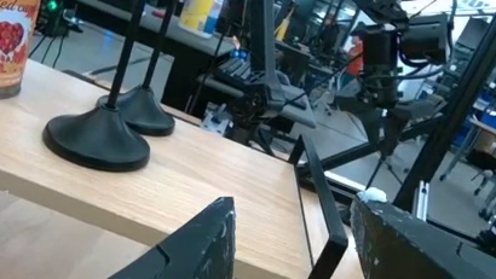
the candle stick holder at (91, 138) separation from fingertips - 0.181 meters
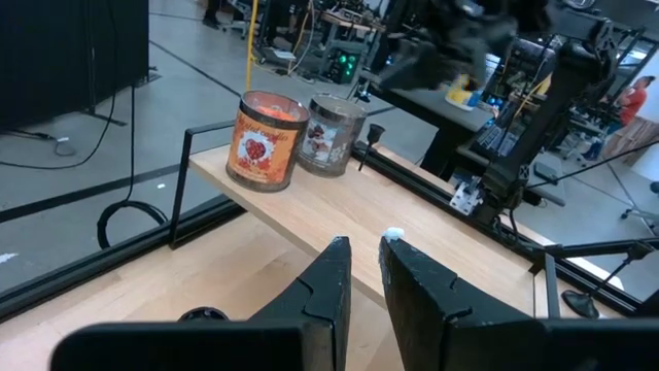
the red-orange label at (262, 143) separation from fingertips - 0.253 meters
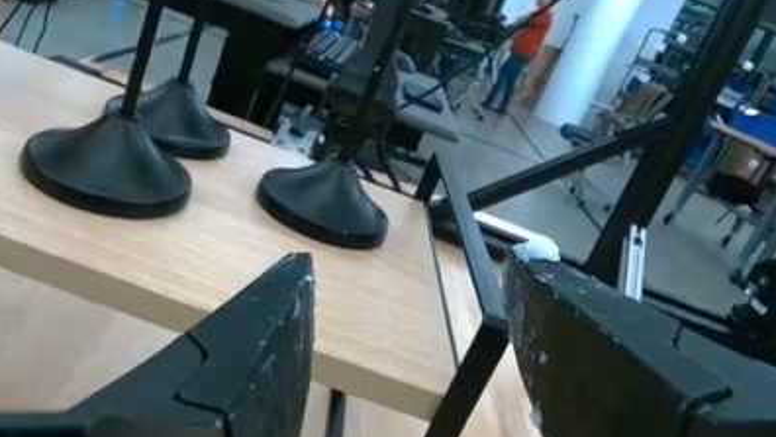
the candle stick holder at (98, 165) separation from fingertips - 0.178 meters
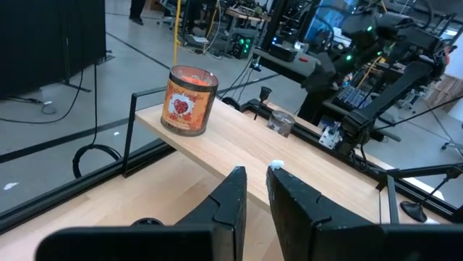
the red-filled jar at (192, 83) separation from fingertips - 0.244 meters
